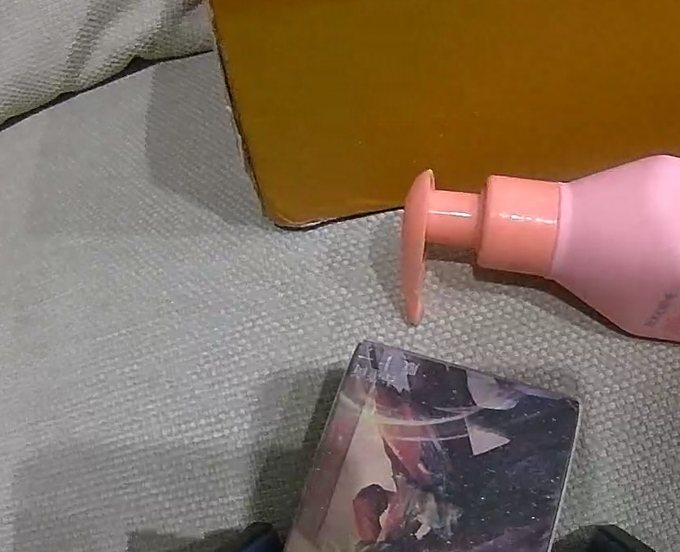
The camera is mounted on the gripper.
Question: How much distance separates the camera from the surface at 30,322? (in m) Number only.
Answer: 0.194

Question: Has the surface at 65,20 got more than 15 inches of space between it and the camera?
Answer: no

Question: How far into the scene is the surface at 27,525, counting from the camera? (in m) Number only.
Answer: 0.156

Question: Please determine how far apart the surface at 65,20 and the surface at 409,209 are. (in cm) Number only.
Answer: 19.1

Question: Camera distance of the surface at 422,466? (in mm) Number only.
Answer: 117

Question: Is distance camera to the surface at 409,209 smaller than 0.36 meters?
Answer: yes

